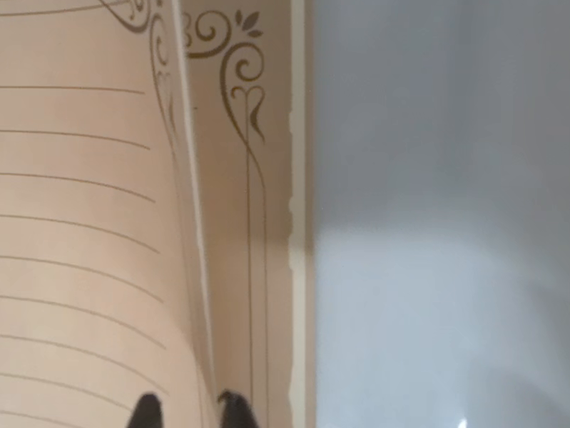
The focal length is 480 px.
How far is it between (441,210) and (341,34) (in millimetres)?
48

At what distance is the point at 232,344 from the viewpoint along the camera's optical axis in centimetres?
13.5

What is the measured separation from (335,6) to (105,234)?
3.16 inches

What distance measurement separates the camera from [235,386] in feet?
0.455

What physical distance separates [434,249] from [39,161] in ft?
0.341

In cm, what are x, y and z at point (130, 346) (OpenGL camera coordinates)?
(-4.3, -3.4, -13.3)

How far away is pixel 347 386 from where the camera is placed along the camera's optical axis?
0.143 m

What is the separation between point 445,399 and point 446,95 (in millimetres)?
74

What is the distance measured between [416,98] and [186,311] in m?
0.078

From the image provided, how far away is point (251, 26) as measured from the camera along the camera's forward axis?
0.112 metres

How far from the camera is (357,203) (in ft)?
0.426

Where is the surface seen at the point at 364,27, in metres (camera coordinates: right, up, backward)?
(0.019, 0.042, -0.118)

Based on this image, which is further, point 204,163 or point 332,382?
point 332,382

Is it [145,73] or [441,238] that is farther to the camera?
[441,238]

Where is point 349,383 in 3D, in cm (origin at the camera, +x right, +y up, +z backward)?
(1.6, -4.1, -14.3)

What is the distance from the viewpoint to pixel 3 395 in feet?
0.430

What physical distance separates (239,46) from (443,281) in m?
0.076

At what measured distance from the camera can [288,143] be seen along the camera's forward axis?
12.2 cm

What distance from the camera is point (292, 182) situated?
12.5 centimetres

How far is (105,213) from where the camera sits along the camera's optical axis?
123 mm
